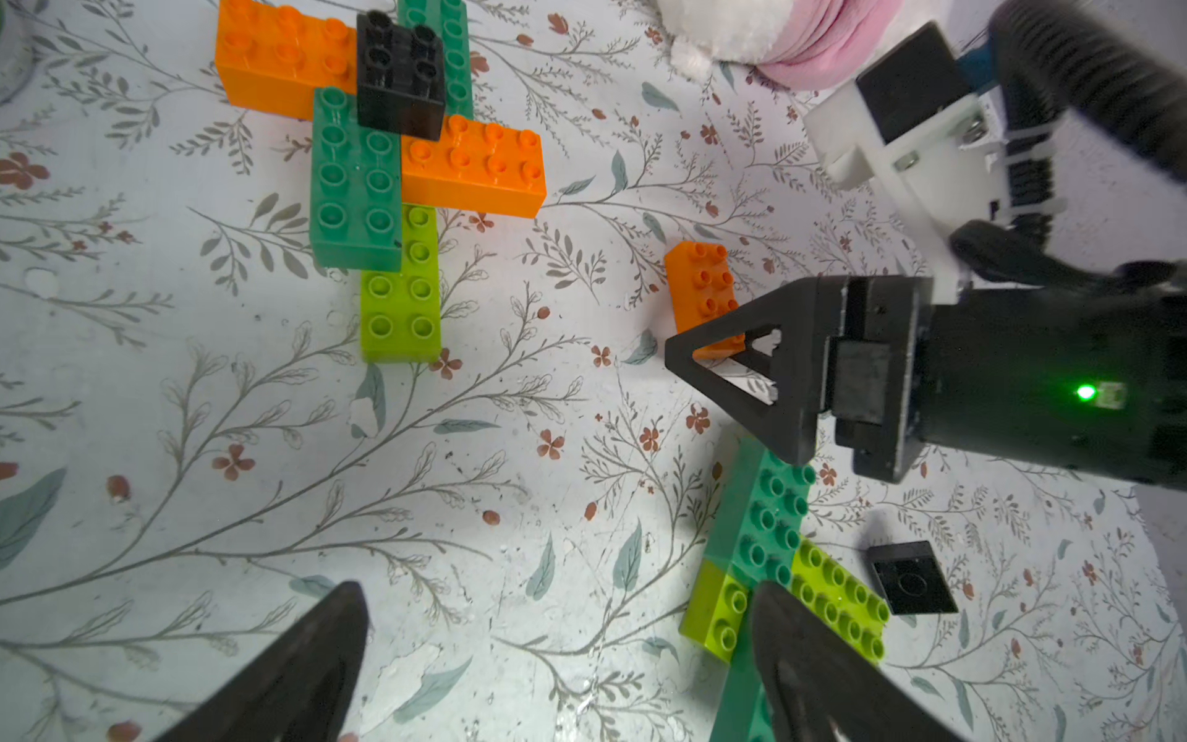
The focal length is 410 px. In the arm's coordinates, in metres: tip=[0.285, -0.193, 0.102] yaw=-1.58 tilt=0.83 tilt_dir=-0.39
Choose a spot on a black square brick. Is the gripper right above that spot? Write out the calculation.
Black square brick: pixel (399, 74)
Spot straight below the gripper: (481, 553)
Gap right in the picture: about -0.053 m
Gap up in the picture: about 0.174 m
Picture right, in the arm's axes = (cos(yaw), sin(yaw)) = (cos(-1.58), sin(-1.58)) = (-0.009, -1.000)
Picture up, in the arm's axes = (-sin(yaw), cos(yaw)) = (1.000, -0.009)
Move = gap right * picture right + gap up * picture up = -0.053 * (-0.009, -1.000) + 0.174 * (1.000, -0.009) = (0.174, 0.051) m
Goal = tip + move = (0.285, -0.193) + (0.174, 0.051) = (0.459, -0.142) m
Distance to move = sqrt(0.174^2 + 0.051^2) = 0.181 m
Lined up (within 0.02 m)? 0.181 >= 0.02, so no
